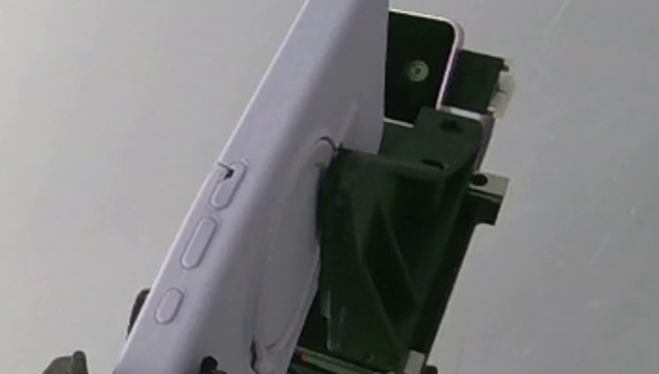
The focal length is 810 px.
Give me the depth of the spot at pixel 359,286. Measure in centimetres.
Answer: 22.0cm
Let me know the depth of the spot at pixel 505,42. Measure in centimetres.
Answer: 68.5cm
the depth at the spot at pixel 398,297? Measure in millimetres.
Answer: 254mm
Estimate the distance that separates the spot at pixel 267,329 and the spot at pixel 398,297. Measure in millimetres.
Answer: 80mm
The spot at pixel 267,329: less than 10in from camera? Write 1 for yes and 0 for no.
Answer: 1
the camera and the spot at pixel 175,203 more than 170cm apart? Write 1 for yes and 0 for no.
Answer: 0
